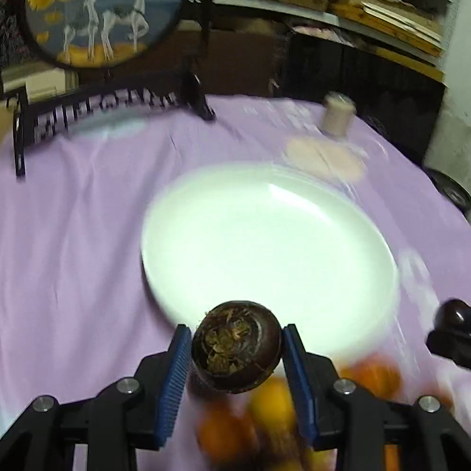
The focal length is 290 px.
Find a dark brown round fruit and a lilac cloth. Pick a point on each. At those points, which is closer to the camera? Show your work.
Dark brown round fruit: at (237, 342), depth ~ 11.5 cm
Lilac cloth: at (45, 265), depth ~ 25.3 cm
Depths: 11.5 < 25.3
Closer: dark brown round fruit
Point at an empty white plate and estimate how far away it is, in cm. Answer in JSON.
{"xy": [268, 240], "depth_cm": 31.1}
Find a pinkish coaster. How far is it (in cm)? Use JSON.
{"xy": [323, 158], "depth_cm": 47.9}
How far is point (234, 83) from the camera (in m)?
1.073
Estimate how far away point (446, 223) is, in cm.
39.8
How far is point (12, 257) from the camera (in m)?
0.251
